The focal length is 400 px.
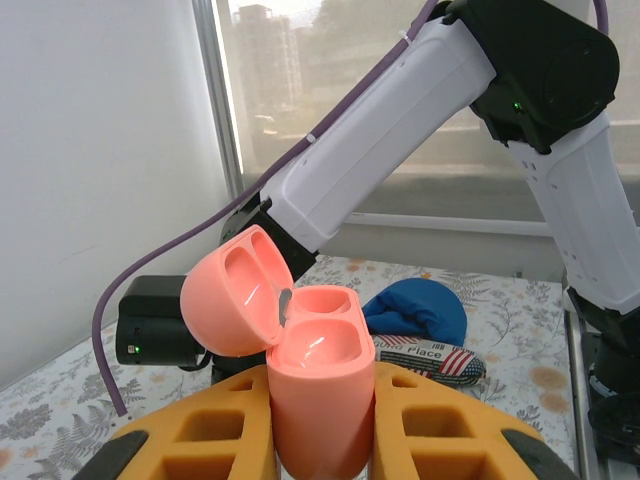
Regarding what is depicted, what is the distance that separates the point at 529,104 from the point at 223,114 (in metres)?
0.783

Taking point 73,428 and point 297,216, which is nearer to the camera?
point 297,216

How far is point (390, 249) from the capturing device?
92.8 centimetres

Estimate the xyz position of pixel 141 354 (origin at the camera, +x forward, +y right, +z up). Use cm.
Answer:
(30.0, -13.4, -8.8)

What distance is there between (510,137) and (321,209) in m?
0.173

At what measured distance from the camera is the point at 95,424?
0.483 meters

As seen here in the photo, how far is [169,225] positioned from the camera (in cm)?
87.3

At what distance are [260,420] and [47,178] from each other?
28.80 inches

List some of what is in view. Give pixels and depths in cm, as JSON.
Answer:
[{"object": "pink charging case", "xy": [315, 392], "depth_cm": 6.9}]

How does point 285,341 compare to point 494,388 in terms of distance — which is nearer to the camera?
point 285,341

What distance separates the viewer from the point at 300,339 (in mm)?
79

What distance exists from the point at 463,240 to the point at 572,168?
0.557 m

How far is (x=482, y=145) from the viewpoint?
0.760m

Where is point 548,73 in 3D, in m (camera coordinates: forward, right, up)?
(0.255, 0.152, 0.109)

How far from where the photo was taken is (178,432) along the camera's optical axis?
6.8cm

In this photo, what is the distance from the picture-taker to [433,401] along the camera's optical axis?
0.242 ft

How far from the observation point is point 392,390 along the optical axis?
78 mm

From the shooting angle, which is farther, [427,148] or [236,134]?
[236,134]
